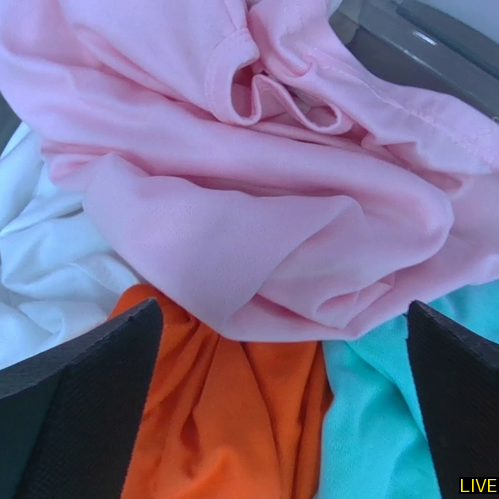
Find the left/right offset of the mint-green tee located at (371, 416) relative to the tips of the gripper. 1.6 inches to the right
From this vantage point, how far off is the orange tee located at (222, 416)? 7.2 inches
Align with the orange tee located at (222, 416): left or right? Left
